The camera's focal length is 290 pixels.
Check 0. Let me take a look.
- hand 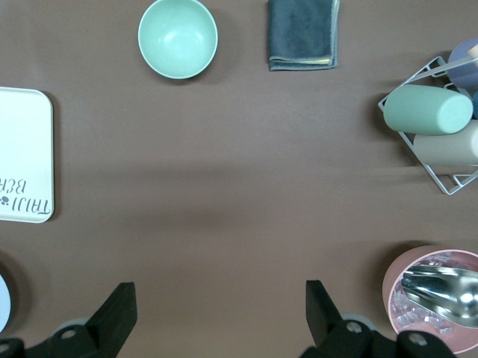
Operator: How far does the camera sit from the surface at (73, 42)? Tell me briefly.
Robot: Around 54.3 centimeters.
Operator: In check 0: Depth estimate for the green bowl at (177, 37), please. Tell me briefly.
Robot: 52.9 centimeters.
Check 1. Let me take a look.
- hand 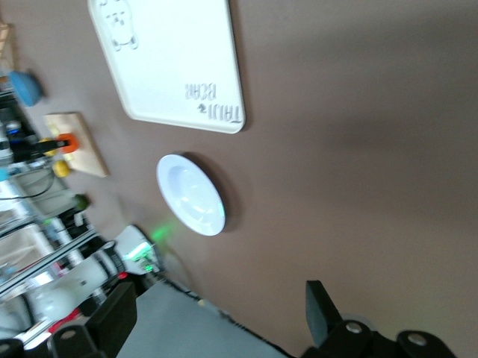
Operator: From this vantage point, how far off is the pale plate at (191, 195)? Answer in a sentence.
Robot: The pale plate at (191, 195) sits about 72.0 centimeters away.
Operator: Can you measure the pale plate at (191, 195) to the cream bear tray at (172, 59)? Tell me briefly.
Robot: Roughly 32.2 centimeters in a straight line.
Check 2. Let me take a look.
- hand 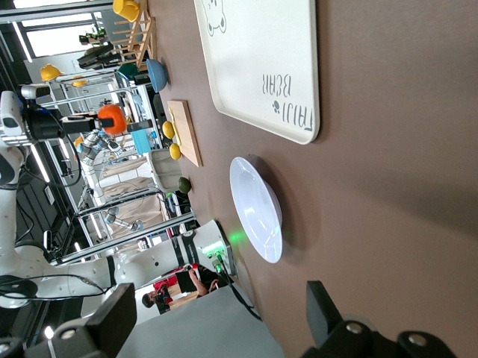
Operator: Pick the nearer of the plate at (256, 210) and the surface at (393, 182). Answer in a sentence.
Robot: The surface at (393, 182) is in front.
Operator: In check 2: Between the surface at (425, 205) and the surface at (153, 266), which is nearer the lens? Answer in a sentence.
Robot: That would be the surface at (425, 205).
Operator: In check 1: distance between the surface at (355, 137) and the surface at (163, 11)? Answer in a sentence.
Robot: The distance is about 38.5 centimeters.
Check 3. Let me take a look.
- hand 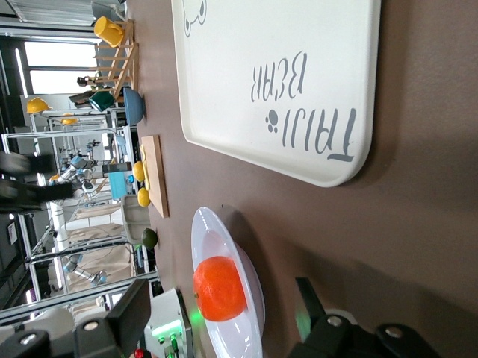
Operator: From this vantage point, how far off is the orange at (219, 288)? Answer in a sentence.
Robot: Its depth is about 31.7 centimeters.
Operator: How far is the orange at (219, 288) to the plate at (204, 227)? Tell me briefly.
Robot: Estimated: 9.3 centimeters.
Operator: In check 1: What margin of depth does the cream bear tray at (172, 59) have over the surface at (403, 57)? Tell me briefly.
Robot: Around 22.7 centimeters, I think.
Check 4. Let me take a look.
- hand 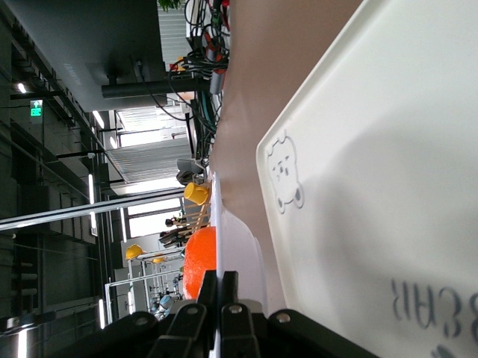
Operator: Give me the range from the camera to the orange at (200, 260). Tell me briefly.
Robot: Approximately 22.7 centimeters.
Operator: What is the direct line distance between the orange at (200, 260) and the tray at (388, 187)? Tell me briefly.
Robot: Best guess: 14.9 centimeters.
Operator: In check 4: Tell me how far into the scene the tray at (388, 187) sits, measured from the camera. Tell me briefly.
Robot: Maybe 19.9 centimeters.
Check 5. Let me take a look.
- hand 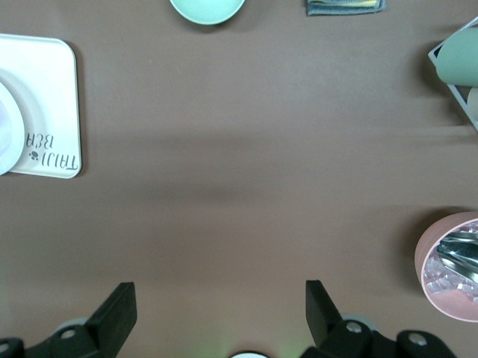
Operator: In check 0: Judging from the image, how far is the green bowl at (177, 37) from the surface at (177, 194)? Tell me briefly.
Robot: Roughly 29.6 centimeters in a straight line.
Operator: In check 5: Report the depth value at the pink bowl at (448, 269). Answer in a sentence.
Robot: I'd estimate 52.8 centimeters.
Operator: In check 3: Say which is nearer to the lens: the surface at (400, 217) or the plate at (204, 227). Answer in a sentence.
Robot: The surface at (400, 217) sits closer.
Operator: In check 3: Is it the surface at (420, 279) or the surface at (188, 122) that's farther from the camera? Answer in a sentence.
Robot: The surface at (188, 122) is the more distant one.
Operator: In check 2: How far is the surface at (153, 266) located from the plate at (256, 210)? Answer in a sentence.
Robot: That's roughly 53.6 centimeters.
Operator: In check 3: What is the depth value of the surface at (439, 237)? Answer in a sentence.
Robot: The surface at (439, 237) sits about 13.0 centimeters away.
